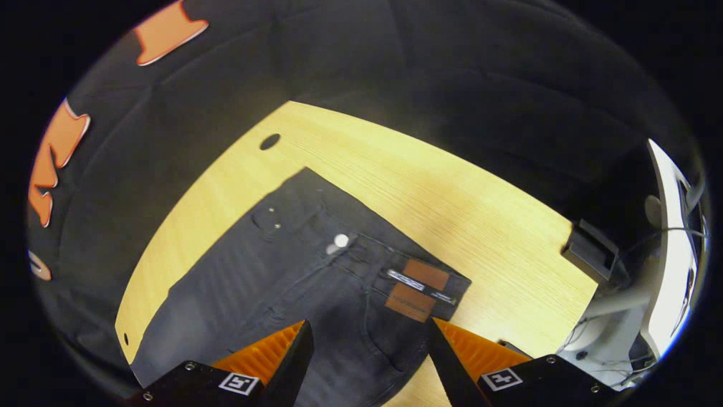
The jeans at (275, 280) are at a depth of 262 mm.
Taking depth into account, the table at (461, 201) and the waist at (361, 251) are 143 mm apart.
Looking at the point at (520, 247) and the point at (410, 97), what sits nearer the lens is the point at (520, 247).
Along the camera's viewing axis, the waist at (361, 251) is 257 mm out.
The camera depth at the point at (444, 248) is 241 mm.
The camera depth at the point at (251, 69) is 412 mm.
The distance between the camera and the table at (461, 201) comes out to 270 mm.
